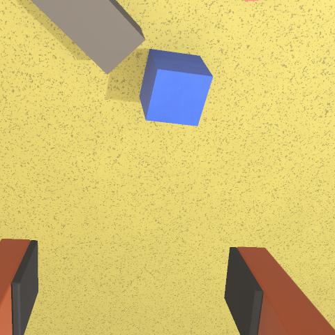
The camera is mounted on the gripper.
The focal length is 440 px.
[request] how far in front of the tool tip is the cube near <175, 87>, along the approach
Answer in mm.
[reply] 225 mm
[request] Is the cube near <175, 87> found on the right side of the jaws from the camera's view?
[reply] yes
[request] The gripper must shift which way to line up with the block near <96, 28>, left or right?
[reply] left
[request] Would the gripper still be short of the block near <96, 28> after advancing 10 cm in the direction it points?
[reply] yes
